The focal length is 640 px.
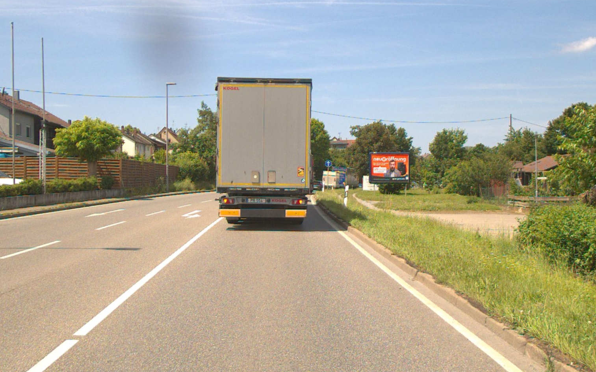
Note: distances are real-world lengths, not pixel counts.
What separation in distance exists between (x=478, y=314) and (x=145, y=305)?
375 centimetres

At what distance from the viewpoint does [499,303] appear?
6.71 m

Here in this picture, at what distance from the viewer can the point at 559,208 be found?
13222mm

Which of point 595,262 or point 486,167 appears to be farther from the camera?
point 486,167

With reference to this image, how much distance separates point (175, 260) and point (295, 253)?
2450 millimetres

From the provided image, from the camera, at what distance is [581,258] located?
1166 cm

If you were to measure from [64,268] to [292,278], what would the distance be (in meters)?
3.81

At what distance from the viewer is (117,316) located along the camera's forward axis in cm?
687

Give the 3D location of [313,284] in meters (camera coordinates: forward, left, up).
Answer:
(9.00, -0.21, -1.32)

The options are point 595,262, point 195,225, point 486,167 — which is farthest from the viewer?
point 486,167

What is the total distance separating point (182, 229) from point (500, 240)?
8.28 meters

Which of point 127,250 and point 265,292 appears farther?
point 127,250

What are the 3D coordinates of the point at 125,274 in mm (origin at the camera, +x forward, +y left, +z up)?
(9658, 2627, -1285)

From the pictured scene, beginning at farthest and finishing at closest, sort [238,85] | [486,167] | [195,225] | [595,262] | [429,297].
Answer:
[486,167], [195,225], [238,85], [595,262], [429,297]

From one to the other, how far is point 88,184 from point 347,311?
27787mm

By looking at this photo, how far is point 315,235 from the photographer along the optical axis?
53.1 feet

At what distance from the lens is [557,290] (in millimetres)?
7758

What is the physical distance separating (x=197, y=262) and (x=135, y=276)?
1.76 metres

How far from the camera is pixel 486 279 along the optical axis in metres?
7.91

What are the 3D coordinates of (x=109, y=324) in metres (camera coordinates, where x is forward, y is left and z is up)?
(6.30, 1.87, -1.32)

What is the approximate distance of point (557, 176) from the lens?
14.7 meters

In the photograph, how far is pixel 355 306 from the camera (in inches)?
292

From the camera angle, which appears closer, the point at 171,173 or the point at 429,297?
the point at 429,297
